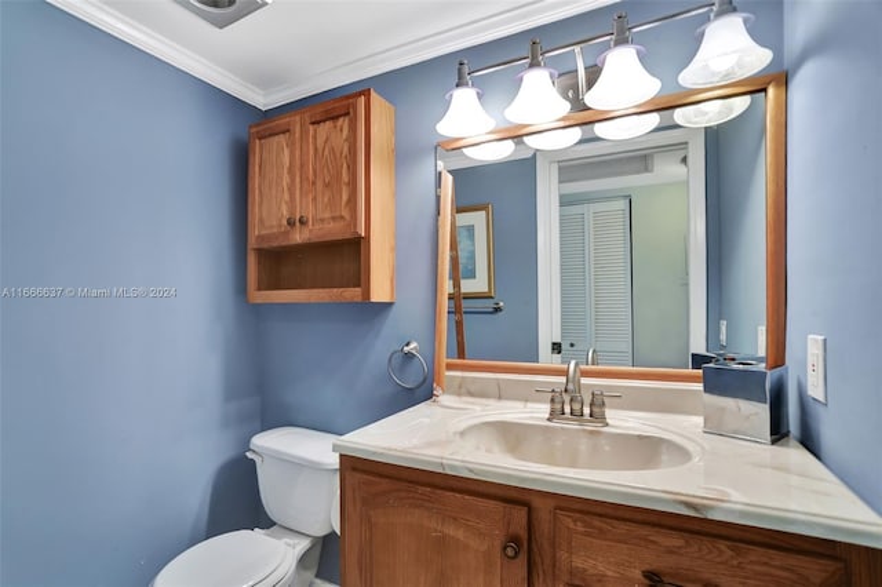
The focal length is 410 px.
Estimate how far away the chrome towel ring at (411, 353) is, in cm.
166.7
